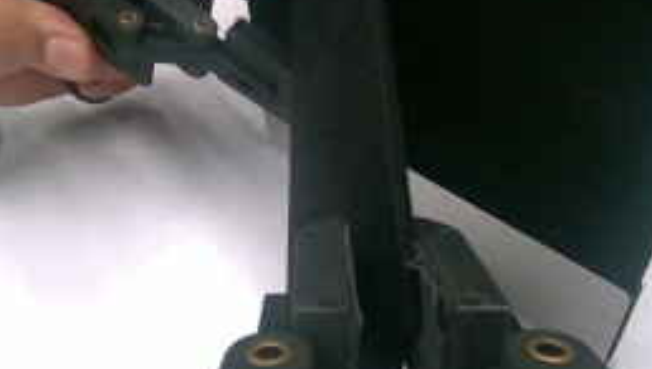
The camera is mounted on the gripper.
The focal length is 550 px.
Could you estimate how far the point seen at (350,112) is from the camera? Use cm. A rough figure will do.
10 cm, roughly.
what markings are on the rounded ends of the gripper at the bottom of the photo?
each rounded end has a brass-coloured ring around a dark hole.
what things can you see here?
a hand, dark gripper parts, a long upright bar, a big flat panel, a pale surface
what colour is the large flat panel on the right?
black, with a whitish strip along the bottom
